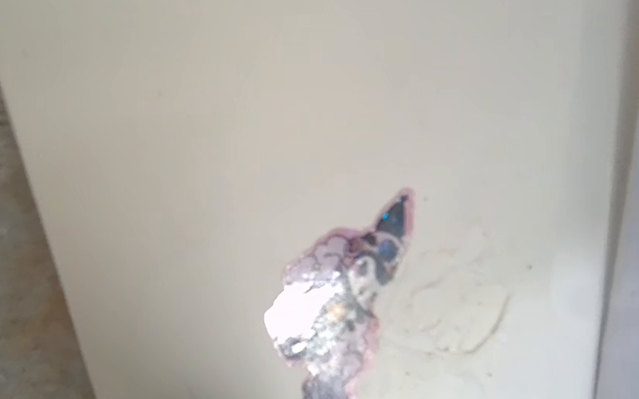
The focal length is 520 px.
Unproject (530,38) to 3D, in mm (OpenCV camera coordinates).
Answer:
(34, -25, 101)

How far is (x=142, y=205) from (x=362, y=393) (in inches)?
2.24

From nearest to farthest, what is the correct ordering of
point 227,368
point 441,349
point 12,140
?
point 12,140
point 227,368
point 441,349

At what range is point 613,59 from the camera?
0.364 feet

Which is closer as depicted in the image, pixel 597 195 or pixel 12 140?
pixel 12 140

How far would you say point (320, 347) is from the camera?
97mm

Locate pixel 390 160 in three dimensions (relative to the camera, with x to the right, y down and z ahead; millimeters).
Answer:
(11, -6, 94)

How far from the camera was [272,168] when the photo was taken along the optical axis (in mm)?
84

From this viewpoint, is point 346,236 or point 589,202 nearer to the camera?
point 346,236

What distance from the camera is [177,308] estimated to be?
0.08 m

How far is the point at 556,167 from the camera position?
111 millimetres

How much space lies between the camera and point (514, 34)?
0.326 ft

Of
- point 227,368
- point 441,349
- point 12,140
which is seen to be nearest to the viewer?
point 12,140

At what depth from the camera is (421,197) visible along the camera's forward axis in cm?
9.9

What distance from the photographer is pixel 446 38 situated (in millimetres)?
93

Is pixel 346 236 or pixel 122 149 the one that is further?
pixel 346 236

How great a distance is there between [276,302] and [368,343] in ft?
0.07

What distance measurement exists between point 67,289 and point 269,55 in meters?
0.04

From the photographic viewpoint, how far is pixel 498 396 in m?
0.12

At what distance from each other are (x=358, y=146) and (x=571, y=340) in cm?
7.0

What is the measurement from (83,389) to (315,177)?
0.05 metres

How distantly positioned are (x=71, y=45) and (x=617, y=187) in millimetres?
108

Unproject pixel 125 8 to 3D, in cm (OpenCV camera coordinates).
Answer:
(-2.7, -2.4, 6.9)
